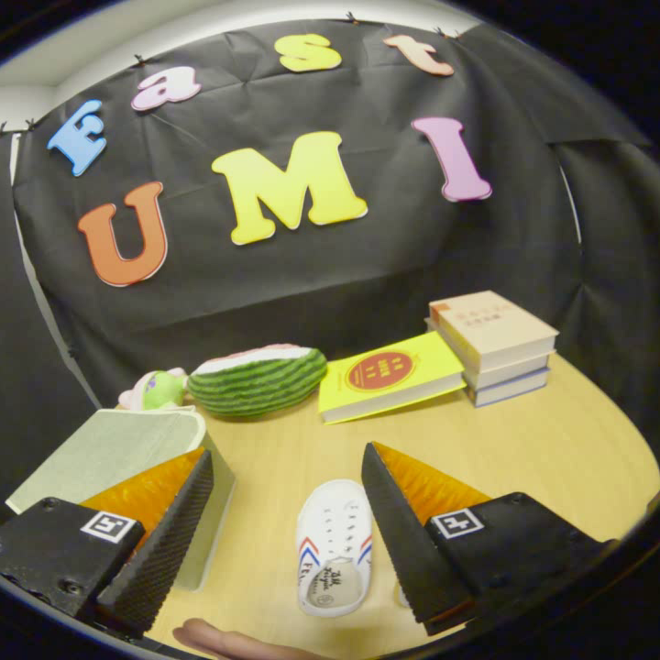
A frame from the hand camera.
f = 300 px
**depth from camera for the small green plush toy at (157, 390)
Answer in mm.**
Roughly 641 mm from the viewpoint.

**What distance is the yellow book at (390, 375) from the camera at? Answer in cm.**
I'd estimate 55 cm.

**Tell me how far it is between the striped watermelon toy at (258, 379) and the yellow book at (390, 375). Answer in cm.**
I'd say 26 cm.

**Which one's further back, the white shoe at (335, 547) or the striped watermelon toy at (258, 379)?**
It would be the striped watermelon toy.

